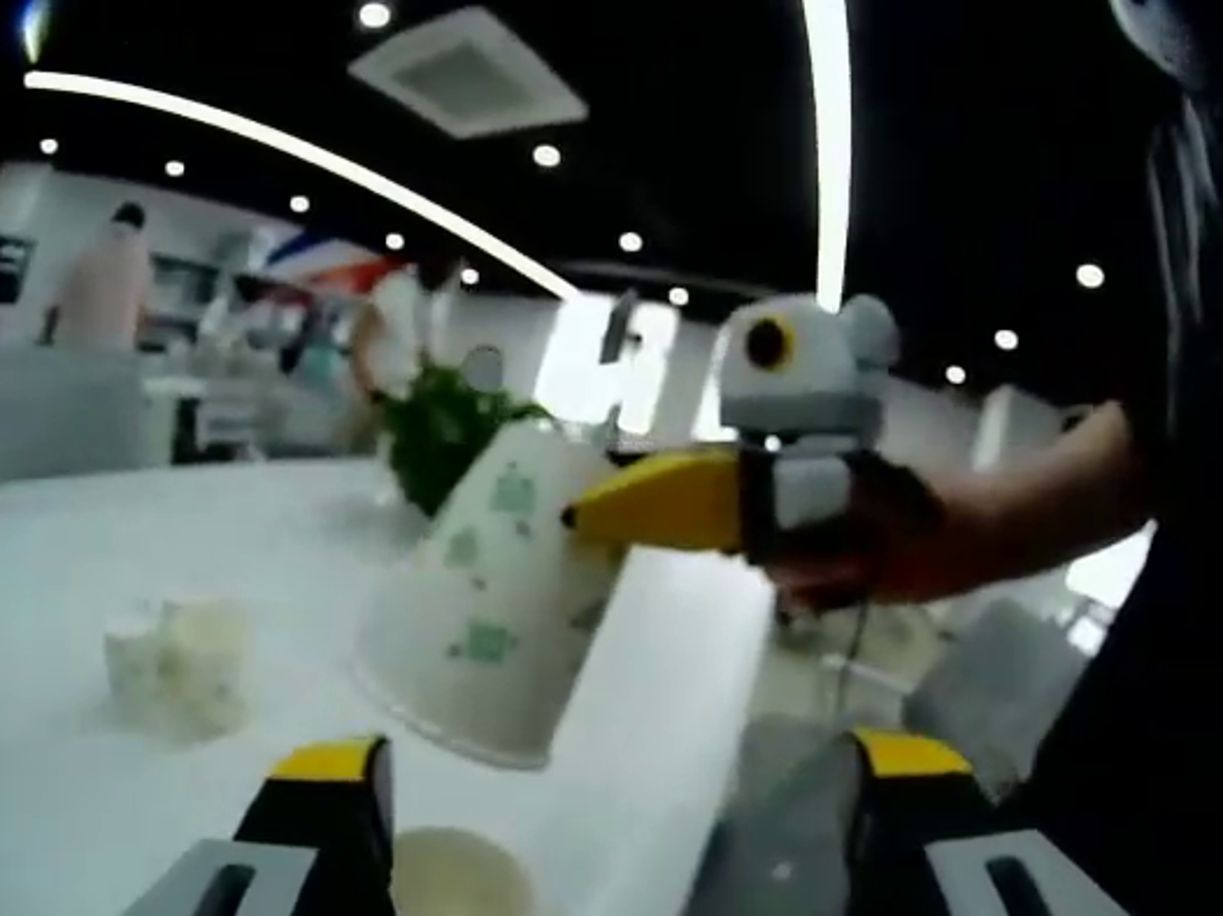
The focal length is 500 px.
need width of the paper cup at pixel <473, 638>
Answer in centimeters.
approximately 5 centimeters
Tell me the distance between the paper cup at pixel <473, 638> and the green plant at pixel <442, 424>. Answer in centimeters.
approximately 69 centimeters
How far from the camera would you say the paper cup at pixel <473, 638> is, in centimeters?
approximately 11 centimeters
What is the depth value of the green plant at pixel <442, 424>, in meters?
approximately 0.73 meters
